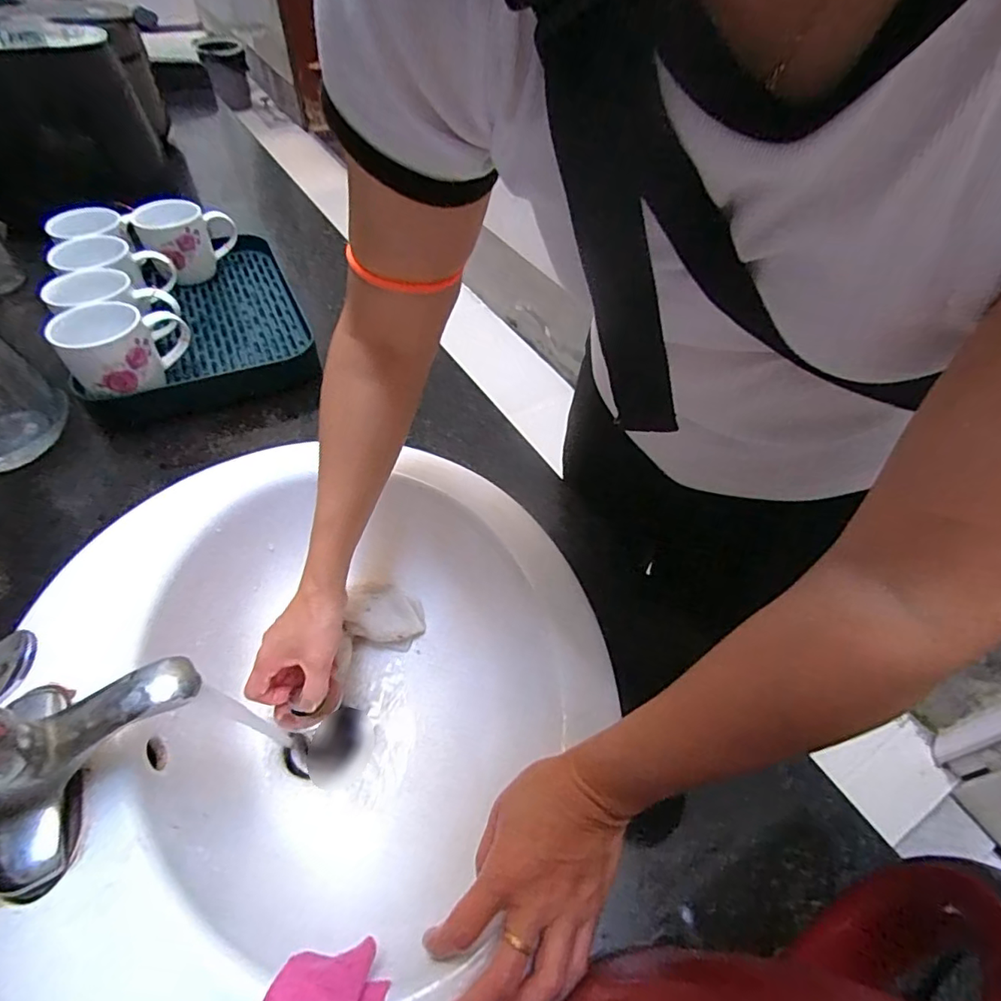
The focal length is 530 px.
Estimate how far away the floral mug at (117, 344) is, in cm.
55.0
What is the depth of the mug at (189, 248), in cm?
69.8
